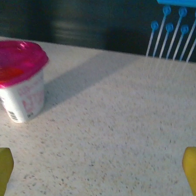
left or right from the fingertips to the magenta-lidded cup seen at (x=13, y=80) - left
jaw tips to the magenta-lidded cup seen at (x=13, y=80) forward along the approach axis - 129 millimetres
